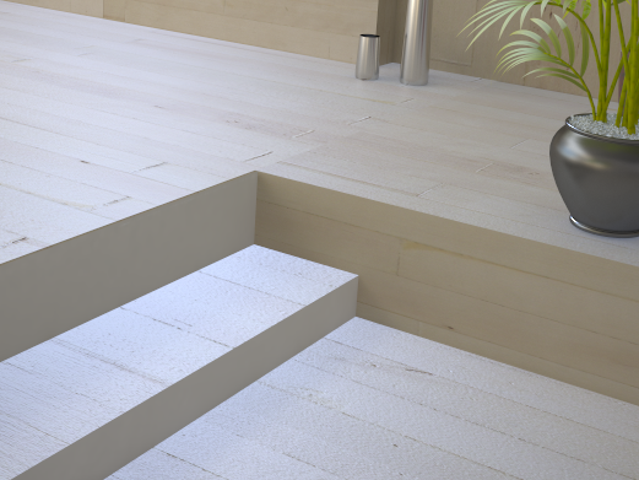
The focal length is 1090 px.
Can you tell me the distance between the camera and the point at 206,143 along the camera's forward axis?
2572 mm

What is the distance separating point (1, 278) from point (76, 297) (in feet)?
0.64

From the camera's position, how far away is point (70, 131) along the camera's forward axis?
259 centimetres

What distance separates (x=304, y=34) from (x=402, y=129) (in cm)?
99

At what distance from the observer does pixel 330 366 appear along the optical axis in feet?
6.98

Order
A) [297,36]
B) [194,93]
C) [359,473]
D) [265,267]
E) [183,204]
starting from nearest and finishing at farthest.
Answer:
[359,473]
[183,204]
[265,267]
[194,93]
[297,36]

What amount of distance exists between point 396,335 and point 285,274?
26cm

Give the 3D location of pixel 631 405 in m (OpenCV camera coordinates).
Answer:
(0.57, 0.30, 2.06)

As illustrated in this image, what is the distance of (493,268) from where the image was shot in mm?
2141

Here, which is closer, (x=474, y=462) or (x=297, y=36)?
(x=474, y=462)

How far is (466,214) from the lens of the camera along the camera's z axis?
2.20 metres

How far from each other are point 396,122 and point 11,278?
1325 millimetres

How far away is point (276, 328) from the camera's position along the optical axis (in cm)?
207

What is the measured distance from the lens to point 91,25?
157 inches

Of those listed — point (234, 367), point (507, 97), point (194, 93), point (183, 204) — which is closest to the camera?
point (234, 367)

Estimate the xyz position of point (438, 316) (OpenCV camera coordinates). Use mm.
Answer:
(241, 151, 2238)

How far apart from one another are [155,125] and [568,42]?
1.06 m

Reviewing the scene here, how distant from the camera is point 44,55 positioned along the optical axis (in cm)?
341

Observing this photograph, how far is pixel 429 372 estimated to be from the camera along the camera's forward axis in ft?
6.99

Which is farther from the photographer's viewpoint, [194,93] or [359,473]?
[194,93]

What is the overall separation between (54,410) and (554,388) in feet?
3.06

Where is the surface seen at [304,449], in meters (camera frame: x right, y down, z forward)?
(-0.02, 0.34, 1.85)

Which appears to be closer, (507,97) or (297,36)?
(507,97)
